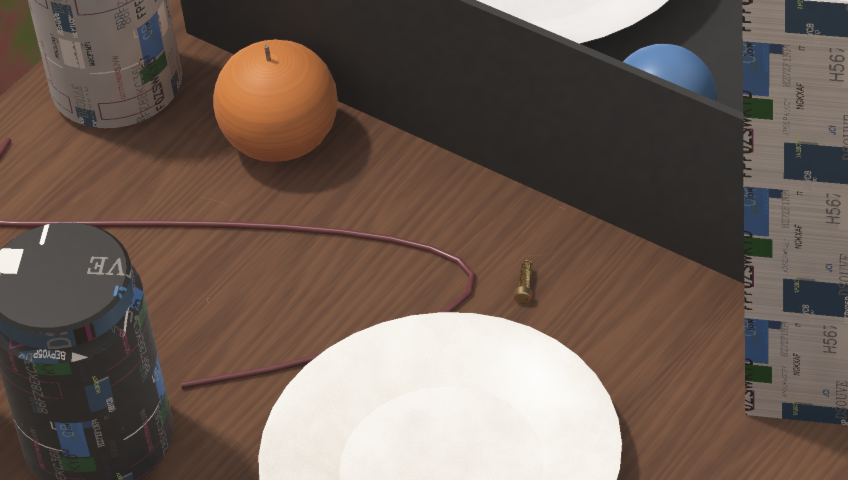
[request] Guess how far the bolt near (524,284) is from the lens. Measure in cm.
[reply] I'd say 158 cm.
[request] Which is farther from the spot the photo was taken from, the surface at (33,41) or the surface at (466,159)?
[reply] The surface at (33,41) is further.
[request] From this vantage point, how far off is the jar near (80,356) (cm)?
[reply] Estimated at 144 cm.
